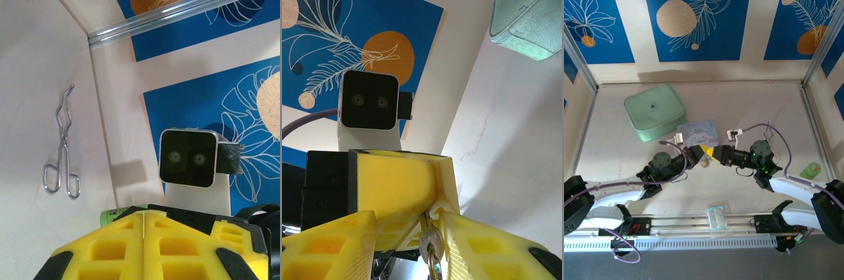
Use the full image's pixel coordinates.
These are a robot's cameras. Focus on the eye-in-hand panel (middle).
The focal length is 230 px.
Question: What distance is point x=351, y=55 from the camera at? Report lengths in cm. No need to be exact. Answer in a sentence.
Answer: Looking through the camera, point x=351, y=55 is about 65cm away.

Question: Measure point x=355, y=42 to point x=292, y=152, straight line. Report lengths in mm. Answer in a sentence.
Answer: The vector from point x=355, y=42 to point x=292, y=152 has a length of 387mm.

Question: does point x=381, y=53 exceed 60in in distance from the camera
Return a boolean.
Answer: false

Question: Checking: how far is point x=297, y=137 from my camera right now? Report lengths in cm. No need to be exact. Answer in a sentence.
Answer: The distance between the lens and point x=297, y=137 is 68cm.

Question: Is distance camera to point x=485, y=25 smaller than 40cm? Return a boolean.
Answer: false

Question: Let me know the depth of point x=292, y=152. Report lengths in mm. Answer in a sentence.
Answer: From where the picture was taken, point x=292, y=152 is about 683mm away.

